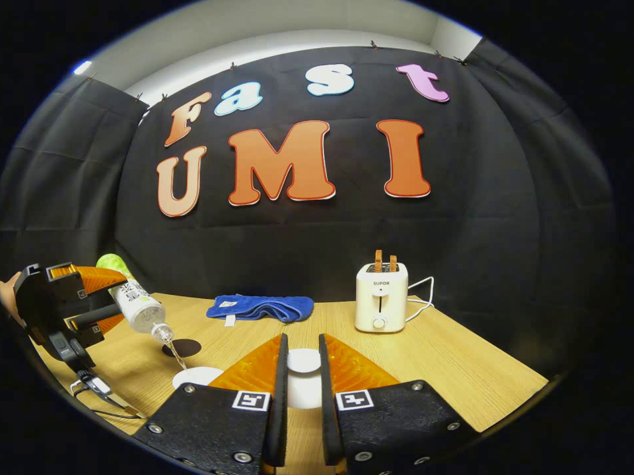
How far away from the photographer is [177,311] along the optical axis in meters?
0.569

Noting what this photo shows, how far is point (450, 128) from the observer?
1.674ft

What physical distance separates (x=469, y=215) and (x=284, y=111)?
747mm

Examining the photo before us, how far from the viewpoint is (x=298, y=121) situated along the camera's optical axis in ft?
2.083

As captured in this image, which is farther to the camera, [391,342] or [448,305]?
[448,305]

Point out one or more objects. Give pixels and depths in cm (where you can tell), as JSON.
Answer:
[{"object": "folded blue cloth", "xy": [260, 307], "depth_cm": 56.4}, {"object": "white teacup lid", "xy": [304, 363]}, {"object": "wooden table", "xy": [457, 369]}, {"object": "bottle", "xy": [137, 303]}, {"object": "cream toaster", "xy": [381, 306], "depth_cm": 41.1}, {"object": "coaster", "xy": [181, 348], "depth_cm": 34.4}]

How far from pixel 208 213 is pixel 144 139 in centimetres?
85.0

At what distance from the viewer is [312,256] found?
0.653 m

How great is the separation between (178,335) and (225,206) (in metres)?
0.499

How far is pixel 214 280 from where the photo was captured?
2.316 ft

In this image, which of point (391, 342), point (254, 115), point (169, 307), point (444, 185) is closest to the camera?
point (391, 342)

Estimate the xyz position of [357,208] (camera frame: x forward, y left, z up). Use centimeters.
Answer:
(61.0, -12.1, 9.8)

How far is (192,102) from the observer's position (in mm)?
752

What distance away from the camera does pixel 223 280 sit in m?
0.702

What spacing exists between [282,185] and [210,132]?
463 millimetres

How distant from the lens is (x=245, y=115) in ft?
2.221

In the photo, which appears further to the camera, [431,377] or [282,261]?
[282,261]

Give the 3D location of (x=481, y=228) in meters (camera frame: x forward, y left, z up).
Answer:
(0.512, -0.518, 0.036)
